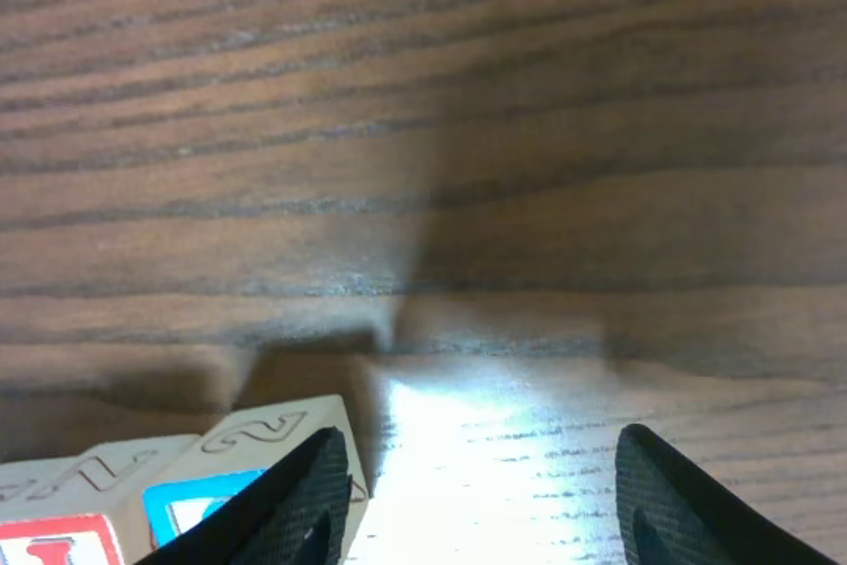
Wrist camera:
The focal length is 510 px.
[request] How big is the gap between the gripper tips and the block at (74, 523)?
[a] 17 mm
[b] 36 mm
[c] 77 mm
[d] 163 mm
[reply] c
